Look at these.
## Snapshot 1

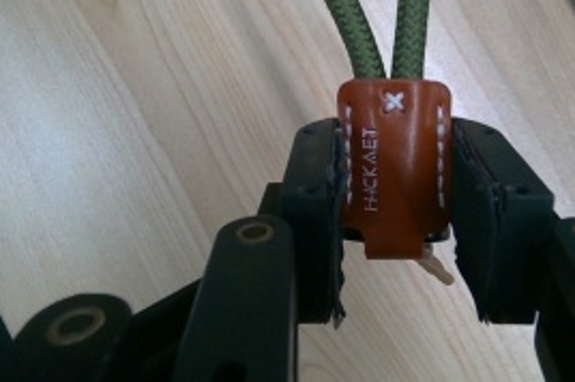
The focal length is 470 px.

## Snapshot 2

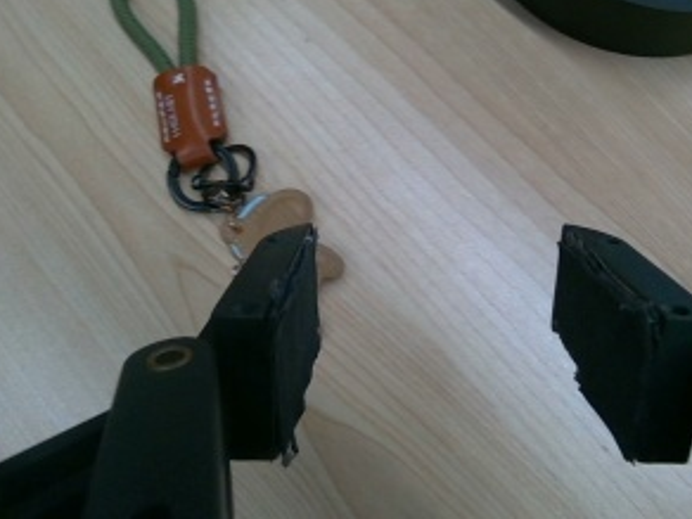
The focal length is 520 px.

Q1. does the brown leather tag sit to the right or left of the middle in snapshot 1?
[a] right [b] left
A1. [a]

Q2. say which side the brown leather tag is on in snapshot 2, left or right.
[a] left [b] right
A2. [a]

